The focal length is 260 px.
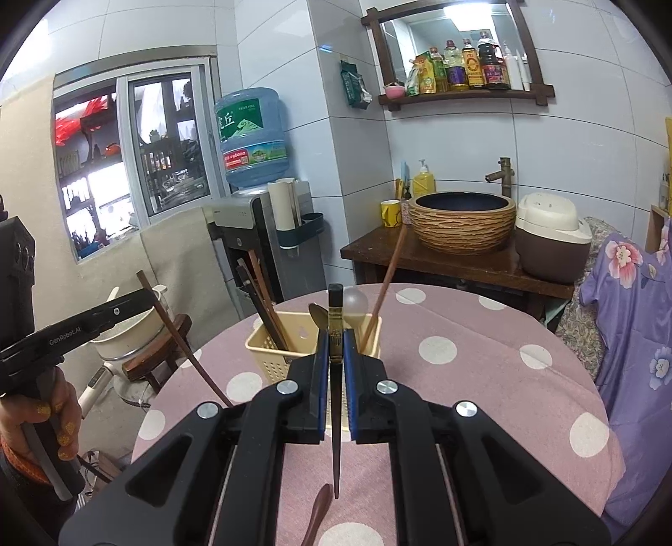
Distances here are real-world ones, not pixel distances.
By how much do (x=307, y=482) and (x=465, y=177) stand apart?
114.0 centimetres

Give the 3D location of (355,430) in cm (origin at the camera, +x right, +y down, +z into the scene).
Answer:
(0.6, 4.5, 6.3)

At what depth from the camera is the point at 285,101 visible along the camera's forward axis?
87.4 centimetres

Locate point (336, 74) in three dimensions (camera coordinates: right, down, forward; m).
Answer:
(0.005, -0.750, 0.775)

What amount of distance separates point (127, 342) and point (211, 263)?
62.1cm

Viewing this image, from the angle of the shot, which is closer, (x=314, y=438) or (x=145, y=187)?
(x=314, y=438)

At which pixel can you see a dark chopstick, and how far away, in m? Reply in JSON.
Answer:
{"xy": [335, 403], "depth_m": 0.112}

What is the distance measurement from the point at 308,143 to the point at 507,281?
83.1cm

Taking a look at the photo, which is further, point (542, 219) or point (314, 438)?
point (542, 219)

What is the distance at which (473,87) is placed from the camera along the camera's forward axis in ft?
2.252

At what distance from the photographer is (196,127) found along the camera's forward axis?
94.0 centimetres

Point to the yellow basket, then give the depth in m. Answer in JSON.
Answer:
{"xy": [273, 353], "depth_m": 0.258}

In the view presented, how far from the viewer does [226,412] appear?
0.065m

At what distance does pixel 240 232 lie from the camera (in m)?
0.930

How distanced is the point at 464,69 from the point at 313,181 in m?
0.780

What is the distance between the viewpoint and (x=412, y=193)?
1.073m

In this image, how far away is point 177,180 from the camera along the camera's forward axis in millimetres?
968

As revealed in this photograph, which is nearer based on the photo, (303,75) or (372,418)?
(372,418)

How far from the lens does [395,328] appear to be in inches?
19.43

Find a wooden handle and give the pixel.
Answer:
(317, 515)
